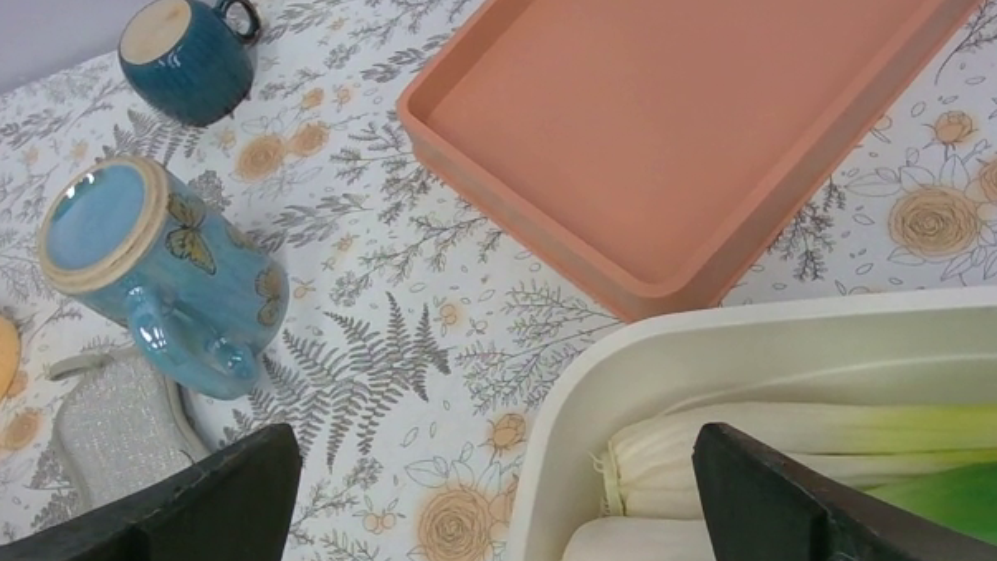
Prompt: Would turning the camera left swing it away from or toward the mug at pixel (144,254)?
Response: toward

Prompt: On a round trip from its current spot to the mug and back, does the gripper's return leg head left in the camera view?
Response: no

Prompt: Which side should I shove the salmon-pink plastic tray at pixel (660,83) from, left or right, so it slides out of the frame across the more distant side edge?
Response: right

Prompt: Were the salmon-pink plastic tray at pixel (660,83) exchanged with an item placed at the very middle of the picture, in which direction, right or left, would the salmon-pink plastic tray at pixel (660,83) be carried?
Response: left

